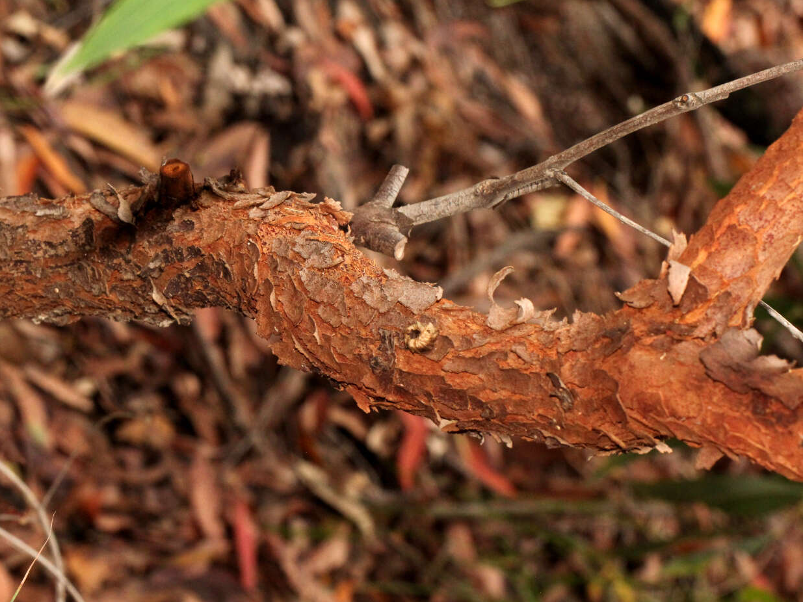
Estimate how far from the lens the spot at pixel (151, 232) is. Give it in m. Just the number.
0.496
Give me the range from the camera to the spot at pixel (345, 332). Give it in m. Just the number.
0.454
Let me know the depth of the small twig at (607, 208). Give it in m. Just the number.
0.470
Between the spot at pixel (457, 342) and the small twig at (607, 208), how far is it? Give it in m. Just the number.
0.080
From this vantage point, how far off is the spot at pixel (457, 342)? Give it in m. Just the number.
0.445
